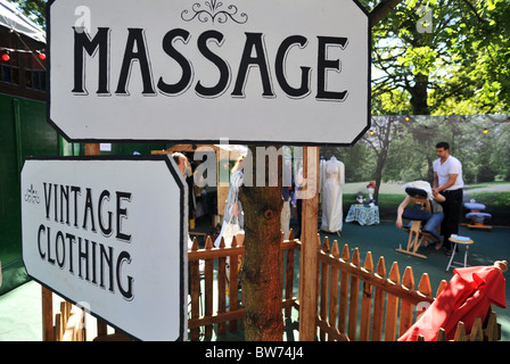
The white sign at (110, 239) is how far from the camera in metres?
1.66 m.
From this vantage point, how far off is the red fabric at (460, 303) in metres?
3.34 m.
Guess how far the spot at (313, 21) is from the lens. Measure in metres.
1.80 m.
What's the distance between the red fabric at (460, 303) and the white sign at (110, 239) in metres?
2.71 m.
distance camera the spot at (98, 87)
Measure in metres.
1.73 m.
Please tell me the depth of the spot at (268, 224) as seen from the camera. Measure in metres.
2.38 m.
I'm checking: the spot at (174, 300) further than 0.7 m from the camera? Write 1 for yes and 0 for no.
1
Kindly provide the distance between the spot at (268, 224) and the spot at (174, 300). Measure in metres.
0.95 m.
